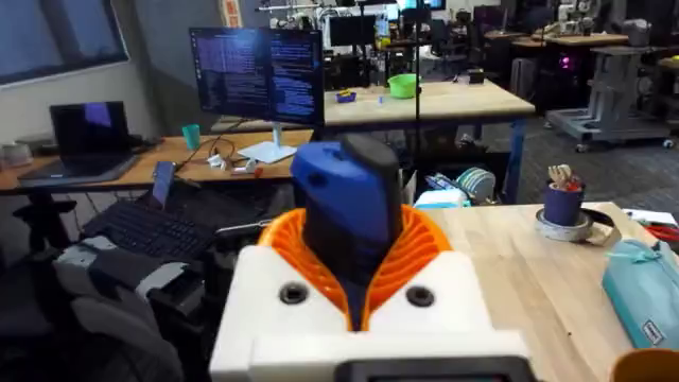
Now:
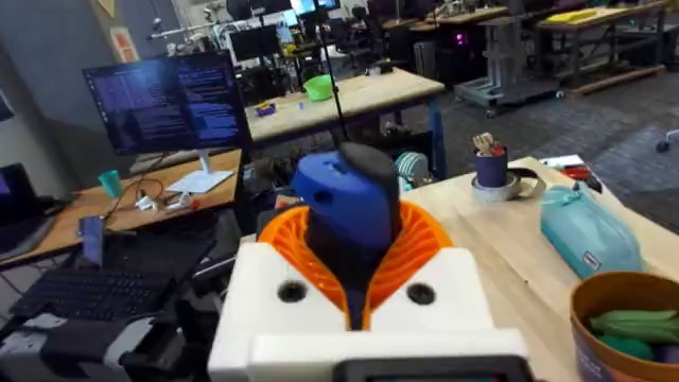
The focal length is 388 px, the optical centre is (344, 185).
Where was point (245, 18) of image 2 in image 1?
[348, 5]
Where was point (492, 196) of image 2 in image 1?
[556, 234]
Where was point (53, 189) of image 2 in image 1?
[143, 130]
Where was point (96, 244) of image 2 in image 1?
[163, 187]
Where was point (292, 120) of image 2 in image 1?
[368, 112]
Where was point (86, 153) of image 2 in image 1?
[178, 104]
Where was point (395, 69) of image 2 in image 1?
[486, 81]
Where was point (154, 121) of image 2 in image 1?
[240, 87]
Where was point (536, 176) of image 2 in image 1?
[612, 224]
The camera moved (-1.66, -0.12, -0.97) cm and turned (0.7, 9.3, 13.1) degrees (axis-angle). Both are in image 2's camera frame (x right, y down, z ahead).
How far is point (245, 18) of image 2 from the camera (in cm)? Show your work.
Match in image 1: (348, 5)
Lens distortion: small
Corrected for the turn = (348, 5) rotated by (-0.7, -9.3, -13.1) degrees = (244, 18)
Disparity in x = 244 - 245 = -1 px, too small to triangulate
Depth by eye ≈ 431.3 cm
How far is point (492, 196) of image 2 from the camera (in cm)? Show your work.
Match in image 1: (556, 234)
Lens distortion: small
Corrected for the turn = (556, 234) rotated by (-0.7, -9.3, -13.1) degrees = (486, 196)
Disparity in x = 486 - 492 = -6 px, too small to triangulate
Depth by eye ≈ 83.0 cm
